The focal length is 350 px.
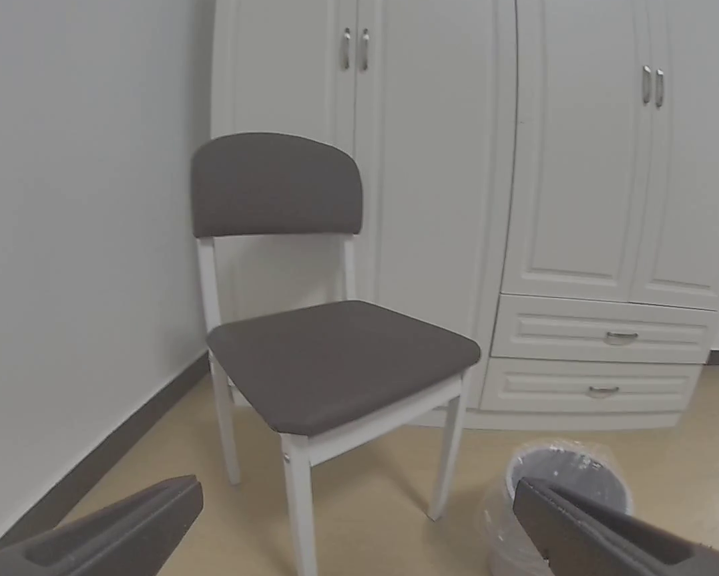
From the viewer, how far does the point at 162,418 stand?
3.229 feet

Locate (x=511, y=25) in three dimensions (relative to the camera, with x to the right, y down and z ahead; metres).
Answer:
(0.380, -0.662, 0.711)

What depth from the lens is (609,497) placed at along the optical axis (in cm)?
46.2

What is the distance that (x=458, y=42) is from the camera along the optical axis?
0.742 metres

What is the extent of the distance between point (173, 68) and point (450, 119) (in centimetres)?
88.9

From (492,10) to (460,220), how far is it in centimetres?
55.5

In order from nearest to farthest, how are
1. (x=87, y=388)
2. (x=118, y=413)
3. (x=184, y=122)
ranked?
(x=87, y=388)
(x=118, y=413)
(x=184, y=122)

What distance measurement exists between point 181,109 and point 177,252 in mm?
490

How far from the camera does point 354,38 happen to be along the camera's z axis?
2.513ft

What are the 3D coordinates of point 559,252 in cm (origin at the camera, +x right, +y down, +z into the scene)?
(52.7, -9.9, 84.1)

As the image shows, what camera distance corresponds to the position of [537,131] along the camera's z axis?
77.3 centimetres

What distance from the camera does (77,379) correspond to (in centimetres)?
66.7

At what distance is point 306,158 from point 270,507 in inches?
30.99

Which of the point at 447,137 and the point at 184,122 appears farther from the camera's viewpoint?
the point at 184,122

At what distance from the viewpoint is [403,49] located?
764 mm

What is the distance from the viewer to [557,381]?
92.8cm

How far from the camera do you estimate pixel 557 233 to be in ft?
2.721

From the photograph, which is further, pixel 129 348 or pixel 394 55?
pixel 129 348

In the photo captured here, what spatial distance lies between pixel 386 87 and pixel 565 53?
1.553ft

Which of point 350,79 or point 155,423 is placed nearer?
point 350,79

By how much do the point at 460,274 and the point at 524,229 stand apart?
204 mm

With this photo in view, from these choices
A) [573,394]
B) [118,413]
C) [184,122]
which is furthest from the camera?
[184,122]

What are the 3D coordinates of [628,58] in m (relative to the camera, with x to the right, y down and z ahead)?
(0.710, -0.621, 0.681)
